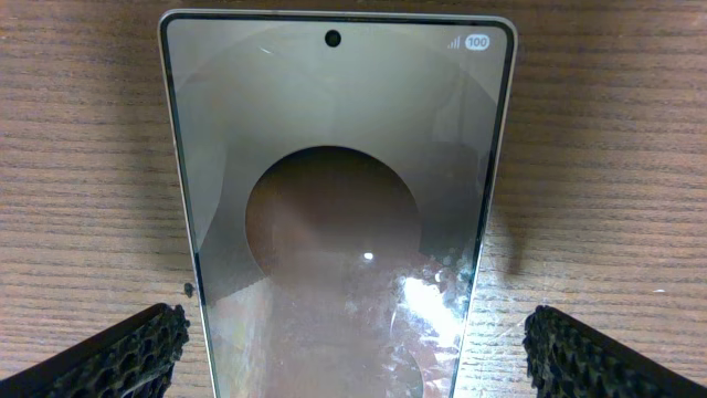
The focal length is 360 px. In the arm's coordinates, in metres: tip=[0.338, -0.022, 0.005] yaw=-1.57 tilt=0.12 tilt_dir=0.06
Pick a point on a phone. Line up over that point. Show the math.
Phone: at (337, 106)
Spot straight below the gripper: (353, 300)
Gap right in the picture ≈ -0.005 m
Gap up in the picture ≈ 0.055 m
Picture right, in the arm's axes = (cos(yaw), sin(yaw)) = (cos(-1.57), sin(-1.57)) = (0.001, -1.000)
Picture up, in the arm's axes = (-sin(yaw), cos(yaw)) = (1.000, 0.001)
Move = gap right × picture right + gap up × picture up = -0.005 × (0.001, -1.000) + 0.055 × (1.000, 0.001) = (0.055, 0.005) m
New position = tip + move = (0.338, -0.022) + (0.055, 0.005) = (0.393, -0.017) m
Distance to move = √(0.055² + 0.005²) = 0.055 m
Already lined up (within 0.02 m)? 0.055 ≥ 0.02, so no
